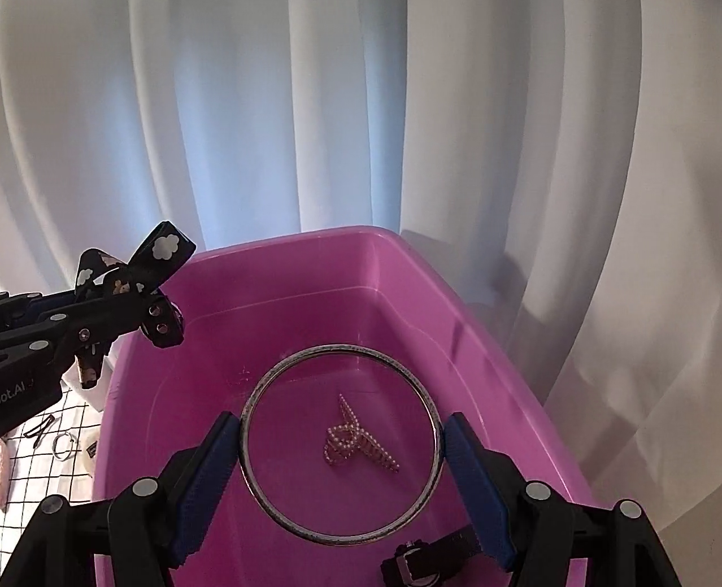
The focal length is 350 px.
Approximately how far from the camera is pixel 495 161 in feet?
1.042

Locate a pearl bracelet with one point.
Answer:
(357, 441)

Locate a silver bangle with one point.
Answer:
[249,444]

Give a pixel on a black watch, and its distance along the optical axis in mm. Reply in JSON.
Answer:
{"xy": [419, 568], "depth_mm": 184}

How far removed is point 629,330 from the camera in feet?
0.566

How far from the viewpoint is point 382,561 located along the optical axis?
230mm

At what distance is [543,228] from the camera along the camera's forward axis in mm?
239

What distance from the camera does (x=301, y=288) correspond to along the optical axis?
353 mm

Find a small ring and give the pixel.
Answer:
(64, 445)

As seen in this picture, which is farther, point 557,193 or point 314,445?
point 314,445

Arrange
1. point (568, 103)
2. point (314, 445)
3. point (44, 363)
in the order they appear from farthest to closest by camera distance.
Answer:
1. point (314, 445)
2. point (568, 103)
3. point (44, 363)

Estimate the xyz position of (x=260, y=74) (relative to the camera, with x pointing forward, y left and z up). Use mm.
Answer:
(278, 92, 216)

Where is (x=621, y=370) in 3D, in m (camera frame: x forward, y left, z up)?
(0.180, -0.175, -0.045)

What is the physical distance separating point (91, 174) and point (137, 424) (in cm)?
24.5

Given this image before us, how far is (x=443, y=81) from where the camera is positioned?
0.270 m

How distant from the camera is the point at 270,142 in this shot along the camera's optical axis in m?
0.324

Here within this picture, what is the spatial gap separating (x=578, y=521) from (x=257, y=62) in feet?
1.251

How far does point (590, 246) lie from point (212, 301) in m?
0.344

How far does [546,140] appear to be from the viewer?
0.904ft

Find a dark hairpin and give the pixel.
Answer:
(42,430)

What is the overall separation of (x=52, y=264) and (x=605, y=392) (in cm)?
56.2

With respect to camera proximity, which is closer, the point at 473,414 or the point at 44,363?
the point at 44,363
